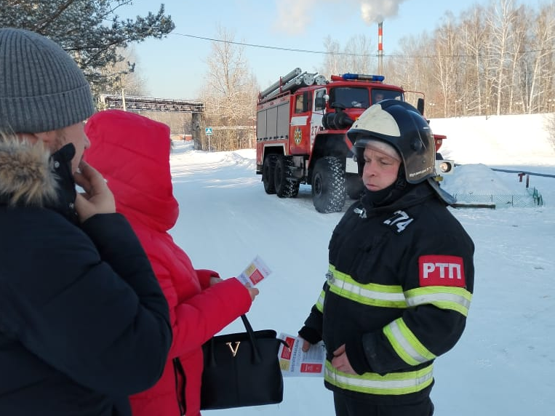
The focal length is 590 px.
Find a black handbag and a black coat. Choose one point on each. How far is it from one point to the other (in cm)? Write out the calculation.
Black handbag: pixel (241, 369), depth ≈ 207.2 cm
Black coat: pixel (394, 287), depth ≈ 204.1 cm
Gap in the image plane ≈ 60.5 cm
Depth gap = 207.2 - 204.1 = 3.1 cm
Distance = sqrt(gap in the image plane^2 + depth gap^2) = sqrt(60.5^2 + 3.1^2) = 60.6 cm
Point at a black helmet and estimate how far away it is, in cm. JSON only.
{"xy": [398, 136], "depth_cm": 216.4}
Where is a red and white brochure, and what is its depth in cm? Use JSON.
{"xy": [300, 358], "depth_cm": 228.3}
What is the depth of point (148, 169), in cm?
184.4
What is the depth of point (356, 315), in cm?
210.6
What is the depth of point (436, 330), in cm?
191.9
